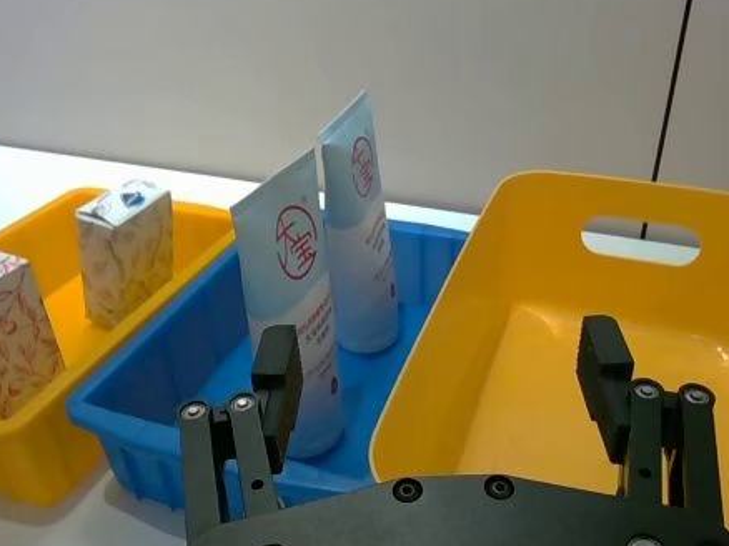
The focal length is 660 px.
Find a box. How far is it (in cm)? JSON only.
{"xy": [123, 227], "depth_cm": 43.4}
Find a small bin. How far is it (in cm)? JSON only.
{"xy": [190, 352], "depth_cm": 41.6}
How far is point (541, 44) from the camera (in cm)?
56.2
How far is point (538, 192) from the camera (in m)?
0.46
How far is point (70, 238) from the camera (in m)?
0.53
